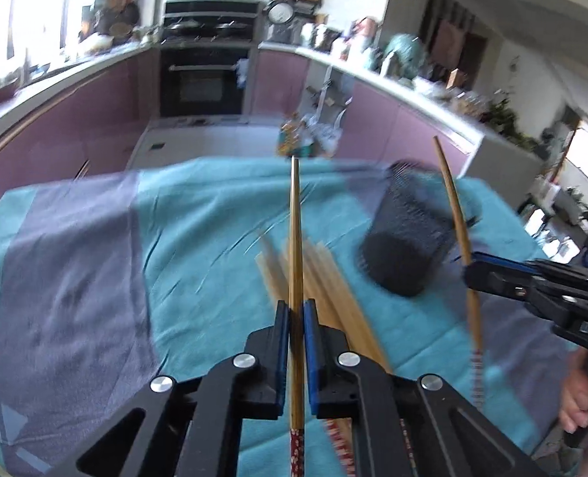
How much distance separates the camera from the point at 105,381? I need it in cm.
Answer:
Approx. 12.6 cm
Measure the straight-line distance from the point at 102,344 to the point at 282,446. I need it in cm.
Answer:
Approx. 13.8 cm
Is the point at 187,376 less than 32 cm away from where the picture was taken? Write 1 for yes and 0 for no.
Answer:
1
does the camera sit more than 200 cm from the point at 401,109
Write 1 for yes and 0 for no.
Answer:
0
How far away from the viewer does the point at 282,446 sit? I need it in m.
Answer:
Approx. 0.126 m
